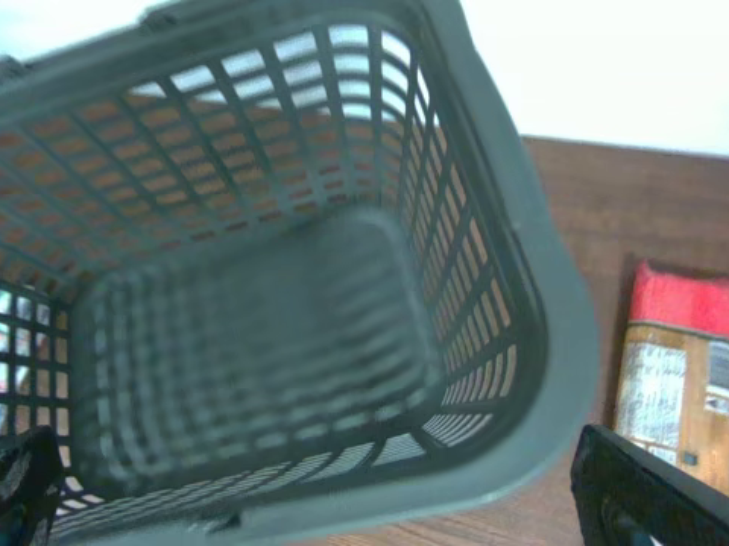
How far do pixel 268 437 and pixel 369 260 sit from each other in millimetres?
194

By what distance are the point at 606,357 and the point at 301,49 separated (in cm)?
37.6

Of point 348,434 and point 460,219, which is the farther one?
point 348,434

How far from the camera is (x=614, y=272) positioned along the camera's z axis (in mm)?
496

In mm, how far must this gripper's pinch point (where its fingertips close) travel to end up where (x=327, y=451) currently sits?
365

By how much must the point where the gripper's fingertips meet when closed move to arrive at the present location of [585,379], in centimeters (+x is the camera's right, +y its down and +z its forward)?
(9.3, 0.7, 10.3)

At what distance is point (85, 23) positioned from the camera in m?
0.521

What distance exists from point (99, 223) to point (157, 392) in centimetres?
17.1

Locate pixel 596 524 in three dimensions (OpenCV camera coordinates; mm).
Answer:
(39, 43, 88)

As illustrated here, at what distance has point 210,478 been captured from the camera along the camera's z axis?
43.6 centimetres

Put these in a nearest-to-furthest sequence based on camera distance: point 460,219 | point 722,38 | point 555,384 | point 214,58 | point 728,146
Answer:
1. point 555,384
2. point 460,219
3. point 214,58
4. point 722,38
5. point 728,146

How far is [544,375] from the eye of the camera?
19.9 cm

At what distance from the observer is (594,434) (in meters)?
0.089

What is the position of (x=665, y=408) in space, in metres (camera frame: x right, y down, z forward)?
(0.244, 0.111, 0.422)

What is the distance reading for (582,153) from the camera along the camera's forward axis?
0.543 m

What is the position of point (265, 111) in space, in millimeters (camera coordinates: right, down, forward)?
(-76, -123, 369)

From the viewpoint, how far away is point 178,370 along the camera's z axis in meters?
0.473

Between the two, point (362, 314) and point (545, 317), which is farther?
point (362, 314)

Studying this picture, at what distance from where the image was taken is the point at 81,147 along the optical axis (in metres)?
0.356

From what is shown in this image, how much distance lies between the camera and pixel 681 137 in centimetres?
51.8

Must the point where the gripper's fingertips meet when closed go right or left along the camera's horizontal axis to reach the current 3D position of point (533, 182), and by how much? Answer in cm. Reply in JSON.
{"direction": "right", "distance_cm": 8.4}

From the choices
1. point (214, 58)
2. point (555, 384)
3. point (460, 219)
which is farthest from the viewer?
point (214, 58)

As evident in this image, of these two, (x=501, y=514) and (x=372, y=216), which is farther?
(x=372, y=216)

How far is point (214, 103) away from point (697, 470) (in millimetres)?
465

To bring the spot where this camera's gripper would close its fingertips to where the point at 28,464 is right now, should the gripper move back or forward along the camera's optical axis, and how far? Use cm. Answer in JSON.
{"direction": "back", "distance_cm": 1.8}

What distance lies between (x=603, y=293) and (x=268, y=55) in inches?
14.76

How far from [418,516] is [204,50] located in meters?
0.292
